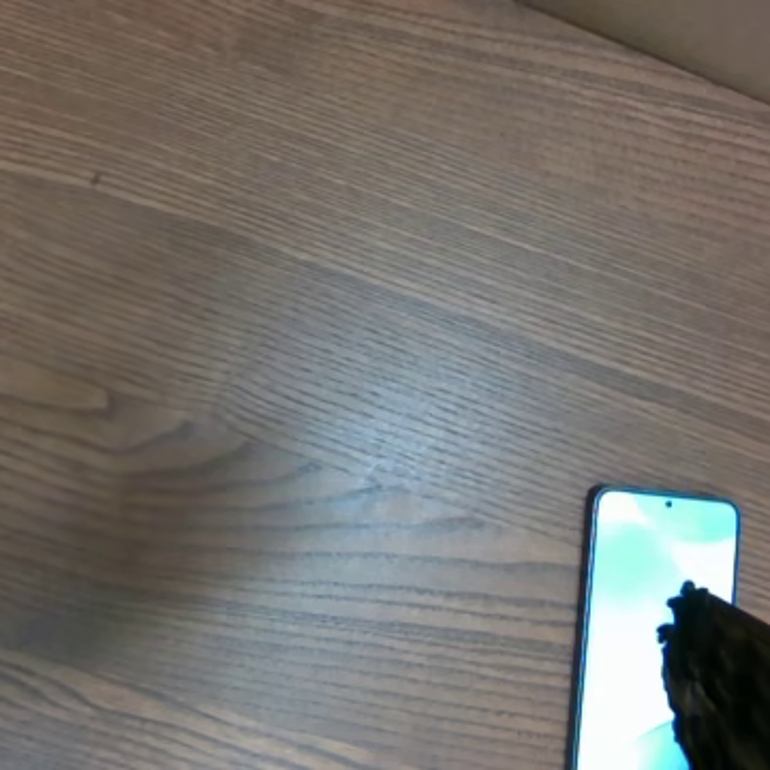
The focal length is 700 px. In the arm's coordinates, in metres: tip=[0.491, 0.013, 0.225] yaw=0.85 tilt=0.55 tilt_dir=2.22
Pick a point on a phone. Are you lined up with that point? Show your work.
Phone: at (659, 533)
Going straight down, the gripper lands at: (233, 501)
Error right in the picture ≈ 0.204 m
Error up in the picture ≈ -0.016 m
Picture right, in the arm's axes = (cos(yaw), sin(yaw)) = (cos(0.85), sin(0.85)) = (0.660, 0.751)
Picture up, in the arm's axes = (-sin(yaw), cos(yaw)) = (-0.751, 0.660)
Move = error right × picture right + error up × picture up = 0.204 × (0.660, 0.751) + (-0.016) × (-0.751, 0.660) = (0.147, 0.143) m
New position = tip + move = (0.491, 0.013) + (0.147, 0.143) = (0.638, 0.156) m
Distance to move = √(0.147² + 0.143²) = 0.205 m
Lined up (within 0.02 m)? 0.205 ≥ 0.02, so no
